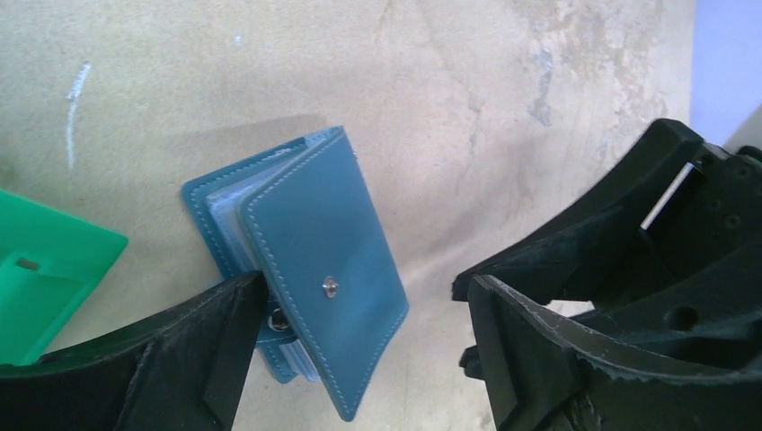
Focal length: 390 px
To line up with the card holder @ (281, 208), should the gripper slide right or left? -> left
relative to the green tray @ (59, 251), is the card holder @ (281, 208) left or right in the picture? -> right
